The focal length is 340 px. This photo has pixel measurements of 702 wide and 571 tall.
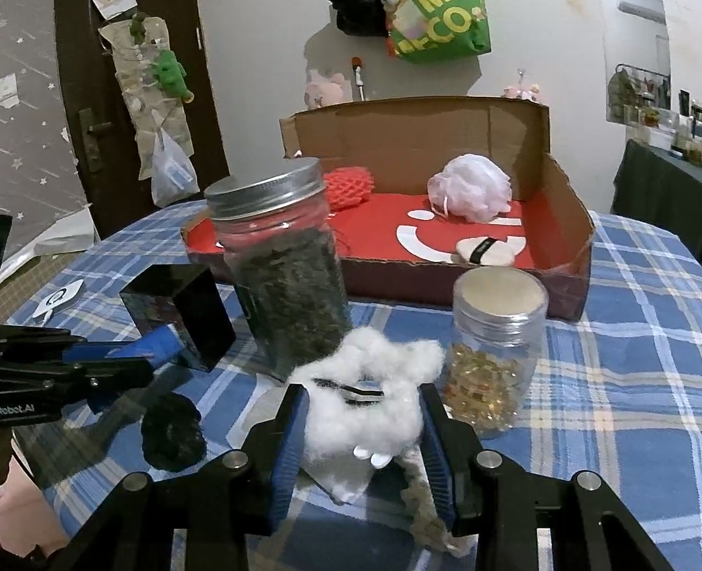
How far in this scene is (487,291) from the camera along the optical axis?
0.429 ft

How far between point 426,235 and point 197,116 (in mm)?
1561

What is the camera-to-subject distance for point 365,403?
0.379ft

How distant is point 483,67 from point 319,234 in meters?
1.247

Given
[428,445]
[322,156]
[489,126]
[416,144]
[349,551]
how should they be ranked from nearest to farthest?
[428,445]
[349,551]
[489,126]
[416,144]
[322,156]

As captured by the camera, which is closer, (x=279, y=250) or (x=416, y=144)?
(x=279, y=250)

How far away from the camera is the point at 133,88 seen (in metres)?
1.018

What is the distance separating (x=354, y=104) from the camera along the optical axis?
43.3 centimetres

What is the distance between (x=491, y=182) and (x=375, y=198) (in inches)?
6.91

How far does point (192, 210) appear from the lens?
0.618m

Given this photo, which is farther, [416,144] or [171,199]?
[171,199]

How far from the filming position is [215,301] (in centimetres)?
22.8

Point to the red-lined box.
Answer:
(578, 240)

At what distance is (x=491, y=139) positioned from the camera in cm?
38.6

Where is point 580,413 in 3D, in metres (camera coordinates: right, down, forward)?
(0.126, 0.069, 0.147)

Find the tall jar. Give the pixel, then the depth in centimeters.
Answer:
[283, 275], 15.2 centimeters

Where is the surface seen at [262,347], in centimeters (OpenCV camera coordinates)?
(-4.9, 3.4, 18.2)

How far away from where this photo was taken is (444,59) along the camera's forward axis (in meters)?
0.957

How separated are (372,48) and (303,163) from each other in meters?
1.307
